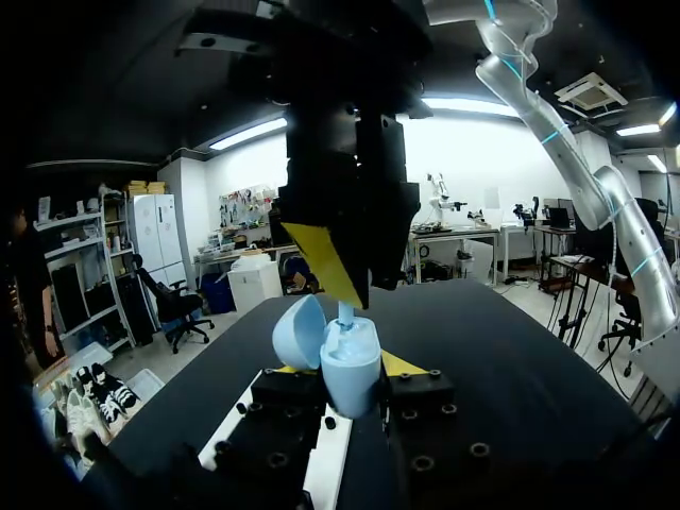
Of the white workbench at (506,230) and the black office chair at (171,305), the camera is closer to the black office chair.
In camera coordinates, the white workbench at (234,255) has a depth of 106.6 in.
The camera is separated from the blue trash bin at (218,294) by 102.7 in.
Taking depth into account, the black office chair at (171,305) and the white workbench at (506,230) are 153.9 in apart.
